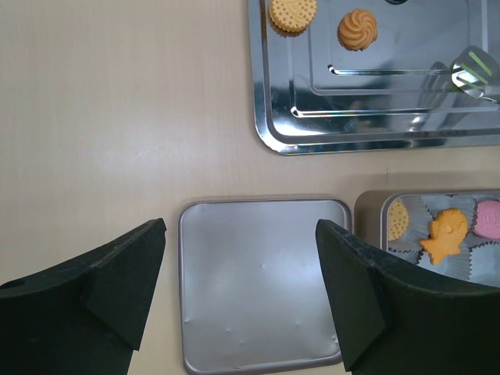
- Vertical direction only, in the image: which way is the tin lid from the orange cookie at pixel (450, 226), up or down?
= down
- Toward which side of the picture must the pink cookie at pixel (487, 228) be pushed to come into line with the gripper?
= left
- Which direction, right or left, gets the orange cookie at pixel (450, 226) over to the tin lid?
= left
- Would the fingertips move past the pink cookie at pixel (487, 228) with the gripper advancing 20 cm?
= yep
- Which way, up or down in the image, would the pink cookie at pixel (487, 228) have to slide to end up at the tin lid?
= down
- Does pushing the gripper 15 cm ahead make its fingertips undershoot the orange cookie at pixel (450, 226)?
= nope
